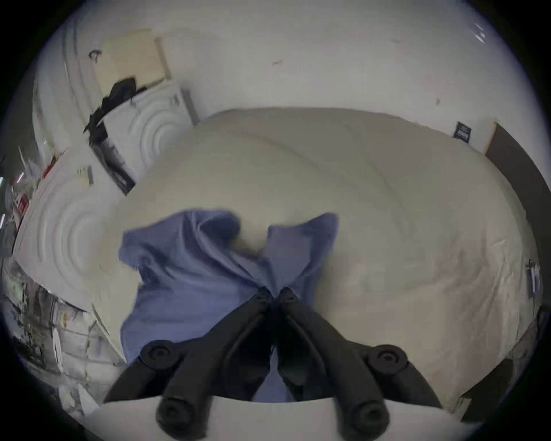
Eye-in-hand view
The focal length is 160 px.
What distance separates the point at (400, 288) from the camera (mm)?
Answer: Estimated at 183 millimetres.
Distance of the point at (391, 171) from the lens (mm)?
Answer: Depth: 326 millimetres.
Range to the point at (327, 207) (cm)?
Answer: The camera is 28.8 centimetres from the point at (327, 207).
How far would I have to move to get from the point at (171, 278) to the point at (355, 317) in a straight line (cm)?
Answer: Around 30.1 centimetres, point to point.
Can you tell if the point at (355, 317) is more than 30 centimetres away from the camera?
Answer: no
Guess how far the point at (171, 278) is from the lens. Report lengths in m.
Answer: 0.242 metres from the camera.
